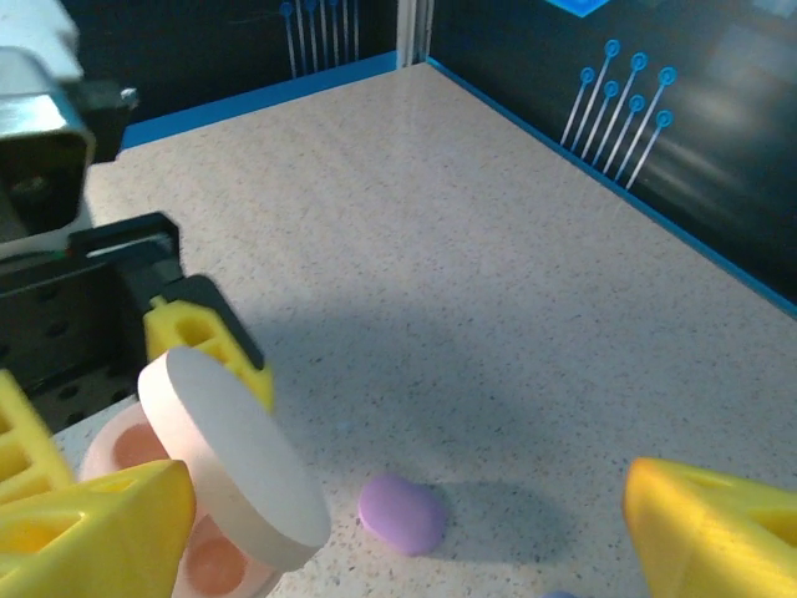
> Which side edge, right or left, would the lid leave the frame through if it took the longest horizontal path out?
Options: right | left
right
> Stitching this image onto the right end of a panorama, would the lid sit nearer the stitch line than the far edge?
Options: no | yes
yes
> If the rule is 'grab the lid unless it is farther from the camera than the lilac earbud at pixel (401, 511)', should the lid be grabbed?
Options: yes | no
yes
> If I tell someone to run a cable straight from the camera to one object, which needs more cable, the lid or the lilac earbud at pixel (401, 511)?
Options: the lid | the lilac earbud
the lilac earbud
